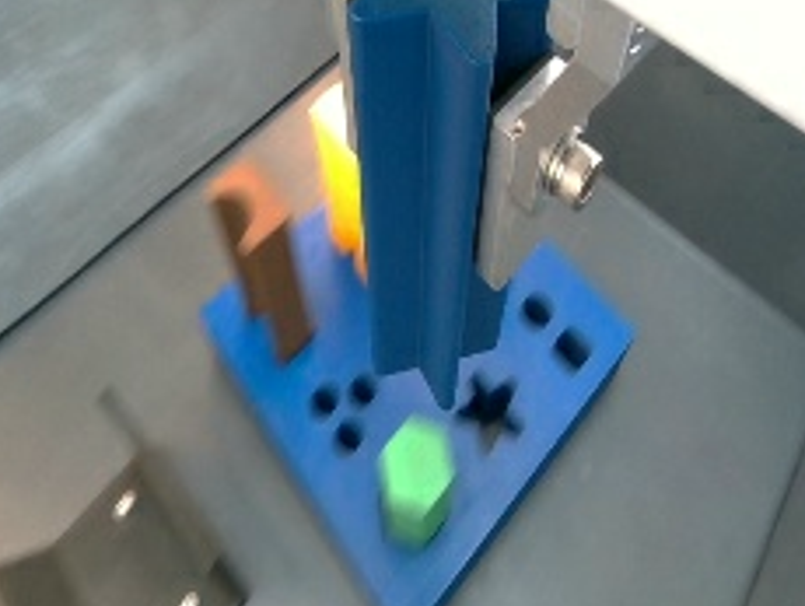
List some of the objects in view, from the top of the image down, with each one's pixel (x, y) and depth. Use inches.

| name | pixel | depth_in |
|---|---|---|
| yellow block | [341, 169] | 14.2 |
| brown block | [250, 211] | 12.7 |
| green hexagonal block | [418, 467] | 11.8 |

